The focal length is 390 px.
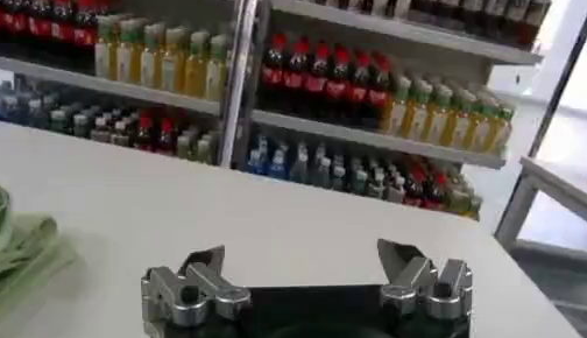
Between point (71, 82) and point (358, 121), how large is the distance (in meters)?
0.96

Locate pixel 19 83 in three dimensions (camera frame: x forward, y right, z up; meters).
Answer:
(1.465, -1.048, 0.327)

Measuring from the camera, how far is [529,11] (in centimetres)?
122.2

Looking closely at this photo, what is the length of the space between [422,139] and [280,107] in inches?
19.81

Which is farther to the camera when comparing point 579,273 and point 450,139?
point 579,273

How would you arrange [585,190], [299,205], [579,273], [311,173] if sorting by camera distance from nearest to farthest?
[299,205] < [585,190] < [311,173] < [579,273]

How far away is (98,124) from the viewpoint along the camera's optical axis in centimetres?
131.5

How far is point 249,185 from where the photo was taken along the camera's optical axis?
0.57m

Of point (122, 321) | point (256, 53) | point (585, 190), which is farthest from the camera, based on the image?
point (256, 53)

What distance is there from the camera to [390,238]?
507 mm

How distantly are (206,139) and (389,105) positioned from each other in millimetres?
652

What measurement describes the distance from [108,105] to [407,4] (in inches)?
45.44

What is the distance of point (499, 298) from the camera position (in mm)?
425

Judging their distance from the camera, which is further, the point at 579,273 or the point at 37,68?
the point at 579,273

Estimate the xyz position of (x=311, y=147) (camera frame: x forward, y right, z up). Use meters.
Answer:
(1.528, 0.072, 0.085)

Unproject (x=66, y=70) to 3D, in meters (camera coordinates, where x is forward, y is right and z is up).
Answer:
(1.242, -0.732, 0.318)

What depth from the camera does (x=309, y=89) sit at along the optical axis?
1.29m

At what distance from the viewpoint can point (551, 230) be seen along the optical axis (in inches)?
86.93

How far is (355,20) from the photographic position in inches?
47.53

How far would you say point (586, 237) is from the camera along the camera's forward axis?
7.291 ft

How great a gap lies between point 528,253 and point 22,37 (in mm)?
2631

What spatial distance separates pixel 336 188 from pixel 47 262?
110.3cm

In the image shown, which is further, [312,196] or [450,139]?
[450,139]
